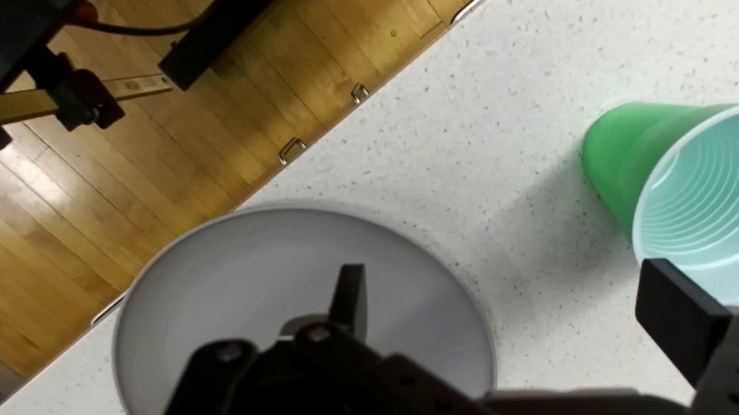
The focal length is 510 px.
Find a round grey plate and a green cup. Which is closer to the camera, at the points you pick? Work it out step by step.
Round grey plate: at (244, 276), depth ≈ 33.8 cm
Green cup: at (718, 180), depth ≈ 27.2 cm
Comparison: 27.2 < 33.8
Closer to the camera: green cup
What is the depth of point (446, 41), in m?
0.288
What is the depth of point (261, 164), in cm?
119.4
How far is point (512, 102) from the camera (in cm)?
30.1
